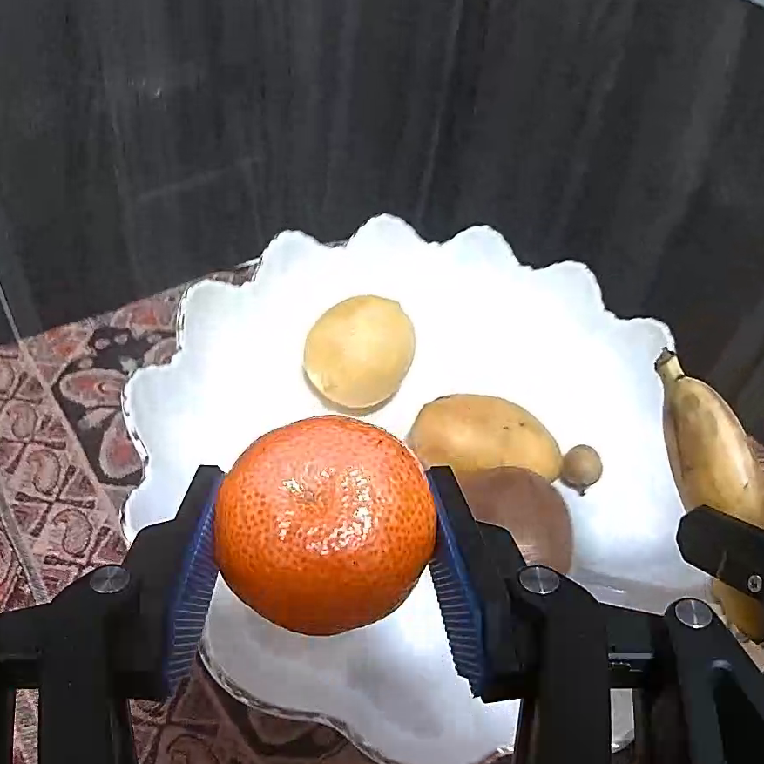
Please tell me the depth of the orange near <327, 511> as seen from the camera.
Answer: Along the camera's viewing axis, the orange near <327, 511> is 9.0 cm out.
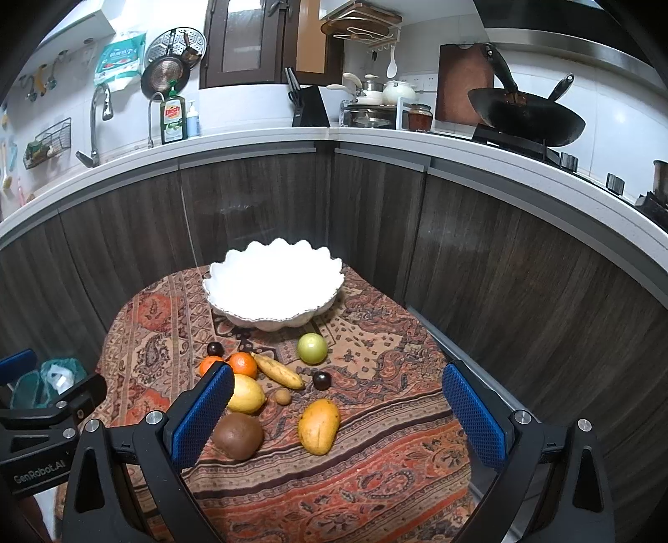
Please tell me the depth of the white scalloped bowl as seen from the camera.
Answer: Along the camera's viewing axis, the white scalloped bowl is 55.2 cm out.
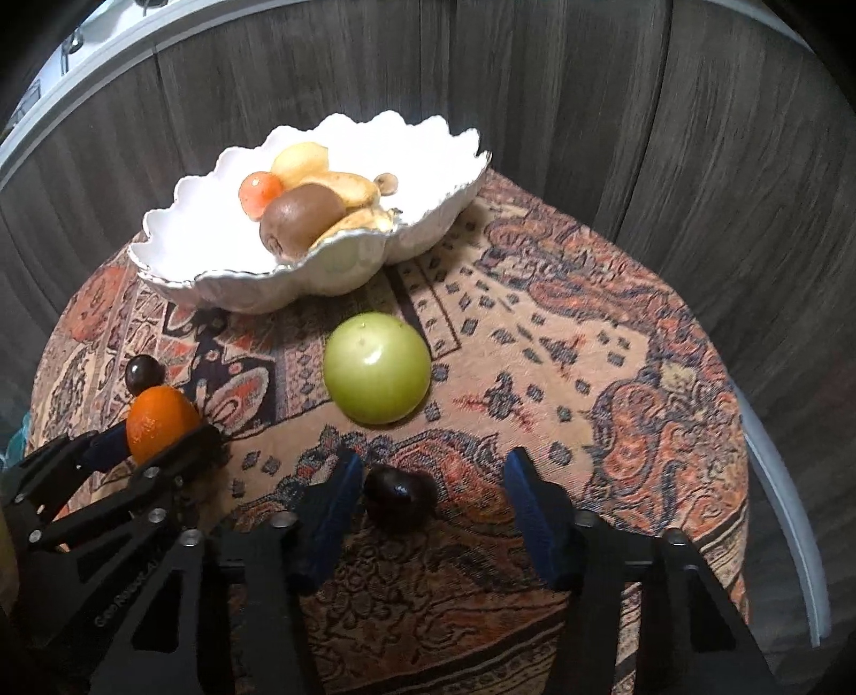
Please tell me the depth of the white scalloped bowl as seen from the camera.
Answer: Along the camera's viewing axis, the white scalloped bowl is 21.5 cm out.
